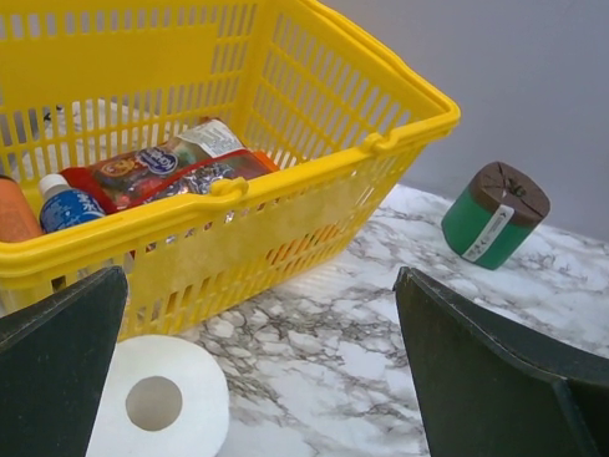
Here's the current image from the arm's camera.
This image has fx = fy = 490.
Of the point at (x=541, y=318) and the point at (x=285, y=331), is the latter farther from the camera? Write 1 for yes and 0 for no.
0

Quick one: depth of the point at (x=492, y=9) in centimetres? Roughly is fine. Digits only.
63

How far away from the viewer does the point at (x=216, y=13) sit in centimetres? Roughly is fine. Digits only.
57

Find the real distance, not the image one, between the point at (x=541, y=318) and the point at (x=514, y=399). Report lengths in centimetres. Roughly is fine. Digits only.
68

Is the point at (x=380, y=359) farther from the camera than the point at (x=514, y=399)? Write 1 for yes and 0 for no.
1

If I'm looking through this camera, how far away is the point at (x=264, y=18) in centimetres? Roughly is fine. Digits only.
62

